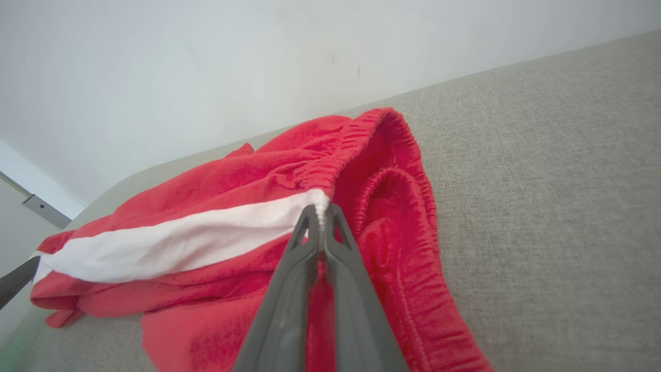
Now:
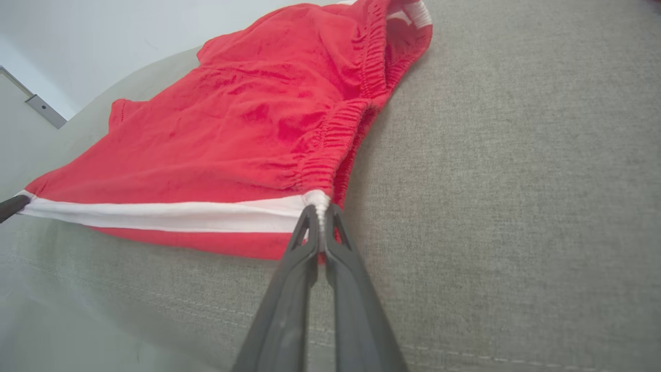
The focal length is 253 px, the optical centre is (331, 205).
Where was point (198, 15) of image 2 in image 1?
[194, 114]
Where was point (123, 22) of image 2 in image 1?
[119, 124]
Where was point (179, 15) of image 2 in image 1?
[175, 114]
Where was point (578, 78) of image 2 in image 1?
out of view
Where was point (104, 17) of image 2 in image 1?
[99, 120]
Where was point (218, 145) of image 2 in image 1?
out of view
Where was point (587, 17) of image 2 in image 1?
out of view
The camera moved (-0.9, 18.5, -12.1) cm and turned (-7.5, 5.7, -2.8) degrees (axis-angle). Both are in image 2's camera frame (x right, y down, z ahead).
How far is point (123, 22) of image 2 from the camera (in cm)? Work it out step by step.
Match in image 1: (119, 124)
Lens distortion: too large to triangulate
Depth by eye ≈ 63.0 cm
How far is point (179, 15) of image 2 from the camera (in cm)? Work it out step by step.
Match in image 1: (175, 114)
Lens distortion: too large to triangulate
Depth by eye ≈ 60.2 cm
